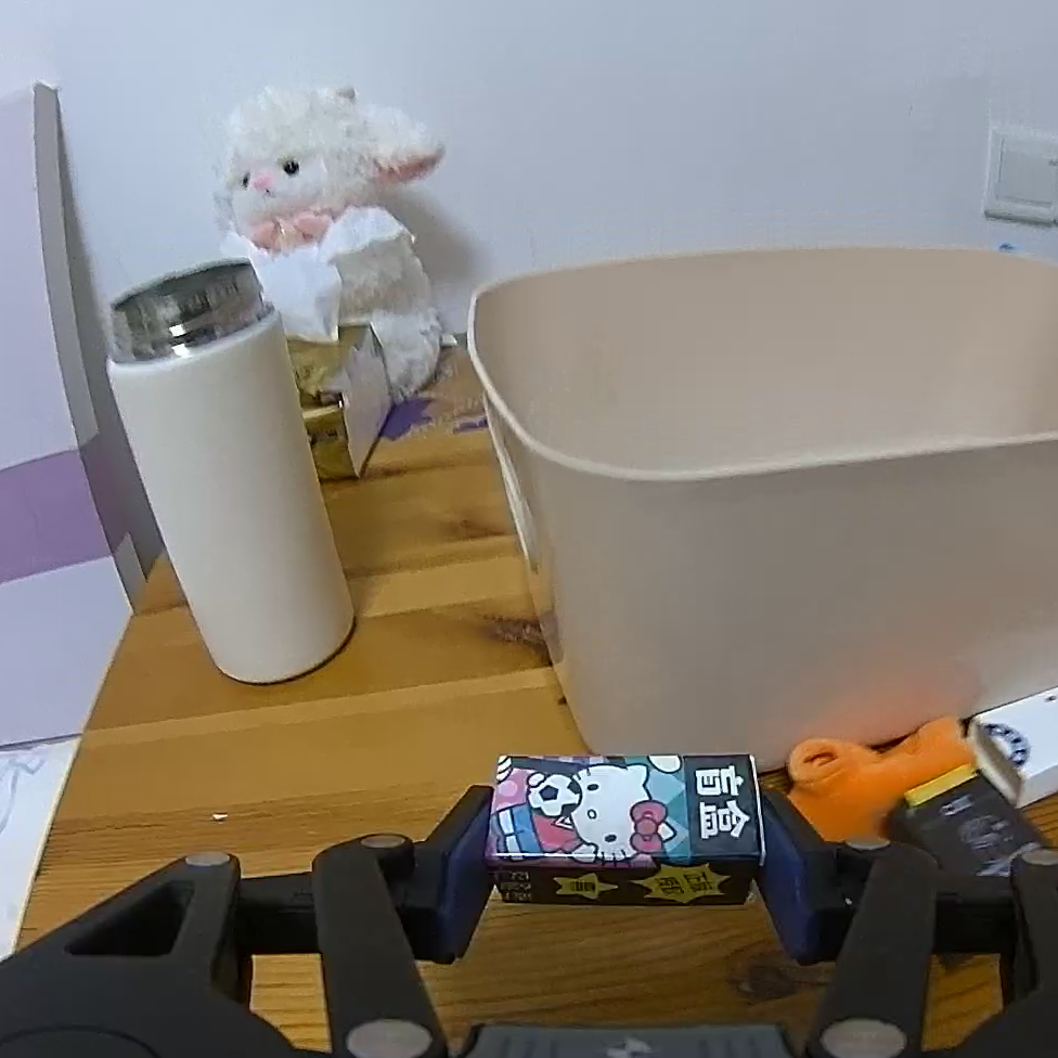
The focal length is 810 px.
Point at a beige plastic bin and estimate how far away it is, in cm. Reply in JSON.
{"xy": [810, 493], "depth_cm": 17.2}
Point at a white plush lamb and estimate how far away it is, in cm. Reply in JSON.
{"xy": [310, 160], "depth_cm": 41.9}
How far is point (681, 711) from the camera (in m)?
0.215
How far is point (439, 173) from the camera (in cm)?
53.3
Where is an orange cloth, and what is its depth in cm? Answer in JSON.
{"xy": [846, 792], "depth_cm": 21.7}
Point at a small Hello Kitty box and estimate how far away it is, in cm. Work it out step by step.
Pixel: (575, 826)
Edge pixels: (489, 829), (760, 829)
Apparent size = 760 - 489 = 271 px
True size ≈ 4.4 cm
Distance = focal length * true size / apparent size = 810 * 4.4 / 271 = 13.2 cm
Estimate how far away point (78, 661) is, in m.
0.557
